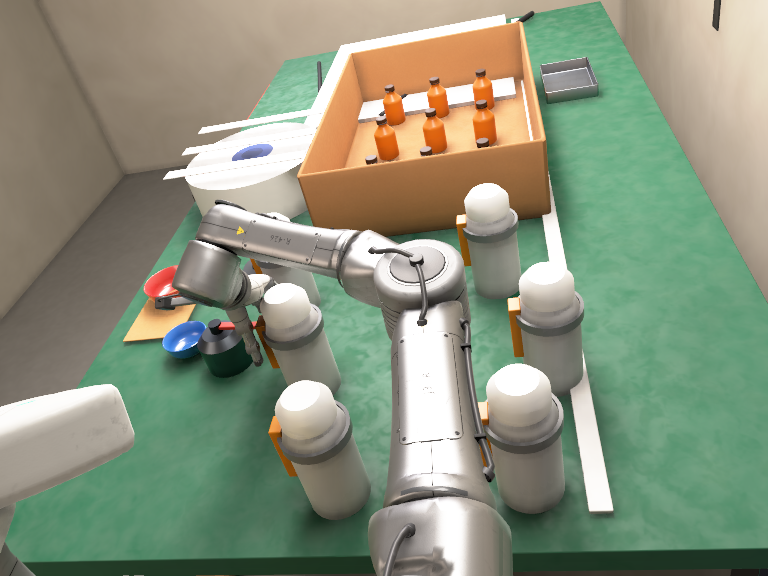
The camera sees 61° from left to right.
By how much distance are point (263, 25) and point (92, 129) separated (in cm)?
125.3

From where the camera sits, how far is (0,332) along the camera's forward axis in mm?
3007

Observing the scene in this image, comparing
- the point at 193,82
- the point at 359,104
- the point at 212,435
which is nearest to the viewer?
the point at 212,435

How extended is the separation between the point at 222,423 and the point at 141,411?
0.579 ft

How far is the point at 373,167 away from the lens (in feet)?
4.465

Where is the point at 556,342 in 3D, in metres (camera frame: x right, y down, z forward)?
(0.246, 0.078, 0.938)

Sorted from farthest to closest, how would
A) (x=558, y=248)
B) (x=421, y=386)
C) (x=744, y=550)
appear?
(x=558, y=248) → (x=744, y=550) → (x=421, y=386)

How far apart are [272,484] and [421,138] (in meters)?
1.124

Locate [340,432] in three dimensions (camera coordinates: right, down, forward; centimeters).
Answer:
(-5.6, 18.6, 84.6)

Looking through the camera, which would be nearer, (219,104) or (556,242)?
(556,242)

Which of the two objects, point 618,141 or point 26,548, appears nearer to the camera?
point 26,548

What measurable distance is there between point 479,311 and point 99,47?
132.51 inches

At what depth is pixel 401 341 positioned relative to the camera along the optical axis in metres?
0.659

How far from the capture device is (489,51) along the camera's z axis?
76.65 inches

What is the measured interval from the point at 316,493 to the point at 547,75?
5.104ft

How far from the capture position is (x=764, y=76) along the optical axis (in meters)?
1.630

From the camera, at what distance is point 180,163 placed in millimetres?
4108

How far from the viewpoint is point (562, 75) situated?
196.8cm

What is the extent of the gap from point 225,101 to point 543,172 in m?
2.911

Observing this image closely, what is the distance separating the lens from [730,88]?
6.187 ft

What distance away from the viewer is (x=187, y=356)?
125.0 centimetres

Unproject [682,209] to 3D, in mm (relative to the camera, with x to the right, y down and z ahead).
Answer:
(597, -157, 1314)

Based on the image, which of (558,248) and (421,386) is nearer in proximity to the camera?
(421,386)
